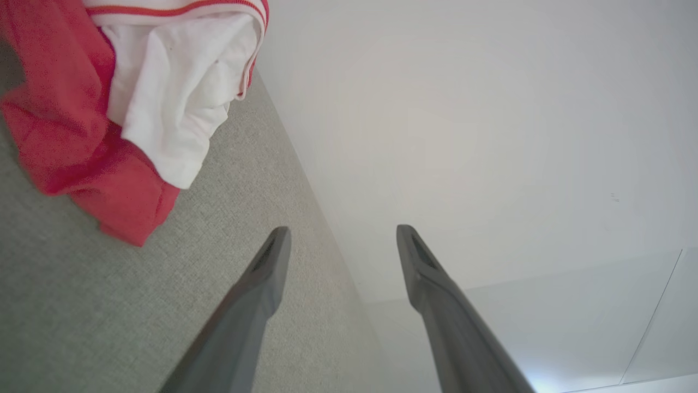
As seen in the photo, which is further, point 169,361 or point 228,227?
point 228,227

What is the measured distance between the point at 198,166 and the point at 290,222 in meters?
0.165

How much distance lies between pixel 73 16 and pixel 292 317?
0.883ft

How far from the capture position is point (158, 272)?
155 mm

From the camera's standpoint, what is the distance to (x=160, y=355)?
0.146 meters

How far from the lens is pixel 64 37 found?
0.094 meters

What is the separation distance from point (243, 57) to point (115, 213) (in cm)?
11.1

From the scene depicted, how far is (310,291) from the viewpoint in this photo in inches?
13.03

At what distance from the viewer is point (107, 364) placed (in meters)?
0.122

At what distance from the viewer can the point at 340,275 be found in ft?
1.560

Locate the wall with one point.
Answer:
[491,136]

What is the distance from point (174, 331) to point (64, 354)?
0.175 ft

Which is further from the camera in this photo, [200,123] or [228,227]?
[228,227]

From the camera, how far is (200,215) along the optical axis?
192mm

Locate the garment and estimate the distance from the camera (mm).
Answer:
[65, 125], 102 mm

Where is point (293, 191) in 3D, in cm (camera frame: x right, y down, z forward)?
(-7.5, -2.2, 36.2)

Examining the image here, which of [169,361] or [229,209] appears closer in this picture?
[169,361]

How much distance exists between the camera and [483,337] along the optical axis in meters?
0.061

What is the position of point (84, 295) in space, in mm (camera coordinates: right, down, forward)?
(-125, 42, 120)
